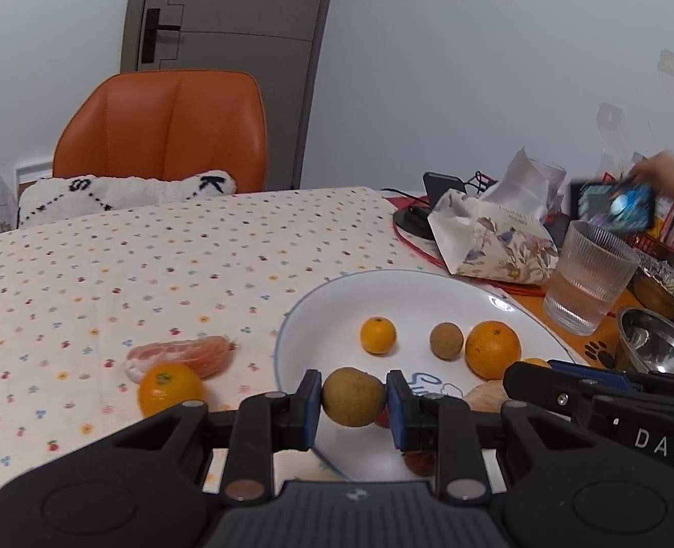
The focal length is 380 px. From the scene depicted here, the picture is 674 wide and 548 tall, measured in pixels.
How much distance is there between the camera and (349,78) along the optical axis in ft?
4.597

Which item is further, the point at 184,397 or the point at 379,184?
the point at 379,184

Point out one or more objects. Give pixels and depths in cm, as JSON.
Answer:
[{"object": "dotted worktop", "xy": [106, 265], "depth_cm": 31.2}, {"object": "orange", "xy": [169, 390], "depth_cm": 17.7}, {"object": "brown longan", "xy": [353, 397], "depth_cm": 13.5}]

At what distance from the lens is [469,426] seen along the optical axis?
8.4 centimetres

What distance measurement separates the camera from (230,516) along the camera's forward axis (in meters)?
0.051

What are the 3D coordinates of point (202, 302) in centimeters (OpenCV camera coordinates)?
(-10.8, 2.2, 29.0)

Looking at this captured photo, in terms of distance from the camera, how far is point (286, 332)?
0.717 ft

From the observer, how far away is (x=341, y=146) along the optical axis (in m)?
1.525

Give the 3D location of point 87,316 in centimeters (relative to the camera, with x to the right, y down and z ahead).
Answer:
(-19.9, 3.1, 25.1)

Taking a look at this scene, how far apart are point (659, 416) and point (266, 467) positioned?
0.362 feet

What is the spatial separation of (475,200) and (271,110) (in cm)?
151.0

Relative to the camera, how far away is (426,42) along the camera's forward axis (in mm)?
1020

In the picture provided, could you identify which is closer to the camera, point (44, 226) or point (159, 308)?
point (159, 308)

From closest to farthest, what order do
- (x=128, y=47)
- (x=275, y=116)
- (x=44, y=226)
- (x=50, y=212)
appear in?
(x=44, y=226) < (x=50, y=212) < (x=128, y=47) < (x=275, y=116)

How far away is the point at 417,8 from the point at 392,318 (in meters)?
1.199

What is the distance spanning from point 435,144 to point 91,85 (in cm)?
135.9

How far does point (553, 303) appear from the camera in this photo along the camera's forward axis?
348mm

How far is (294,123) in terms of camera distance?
1.728 meters
